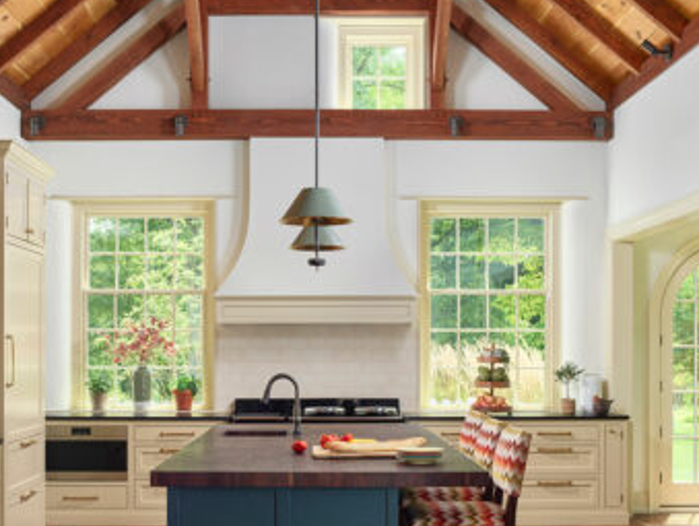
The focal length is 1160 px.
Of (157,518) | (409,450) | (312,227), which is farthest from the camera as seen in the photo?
(157,518)

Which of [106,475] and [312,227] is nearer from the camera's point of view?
[312,227]

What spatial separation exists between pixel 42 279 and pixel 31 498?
1.36 meters

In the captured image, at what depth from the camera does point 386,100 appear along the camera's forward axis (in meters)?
9.06

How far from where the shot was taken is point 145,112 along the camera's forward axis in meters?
8.84

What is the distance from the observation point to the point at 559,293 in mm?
9287

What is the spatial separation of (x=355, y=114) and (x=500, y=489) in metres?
4.00

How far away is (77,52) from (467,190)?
3168 millimetres

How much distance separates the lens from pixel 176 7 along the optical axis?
8.75 metres

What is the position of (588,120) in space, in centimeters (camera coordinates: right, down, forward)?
(184, -110, 900)

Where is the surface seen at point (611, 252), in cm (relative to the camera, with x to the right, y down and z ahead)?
(198, -8, 888)

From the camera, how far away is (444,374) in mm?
9134

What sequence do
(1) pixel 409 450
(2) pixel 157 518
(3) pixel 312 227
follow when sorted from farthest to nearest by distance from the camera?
1. (2) pixel 157 518
2. (3) pixel 312 227
3. (1) pixel 409 450

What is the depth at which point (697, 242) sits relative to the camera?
9231 millimetres

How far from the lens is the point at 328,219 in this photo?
5665 mm

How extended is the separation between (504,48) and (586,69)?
25.5 inches

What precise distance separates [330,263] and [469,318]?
1289 mm

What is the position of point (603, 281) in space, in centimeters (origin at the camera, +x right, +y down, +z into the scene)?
(194, 14, 899)

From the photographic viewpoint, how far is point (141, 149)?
8882mm

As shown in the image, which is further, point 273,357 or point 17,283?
point 273,357

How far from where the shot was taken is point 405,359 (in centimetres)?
887

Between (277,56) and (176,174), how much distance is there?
1196mm

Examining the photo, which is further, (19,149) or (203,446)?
(19,149)
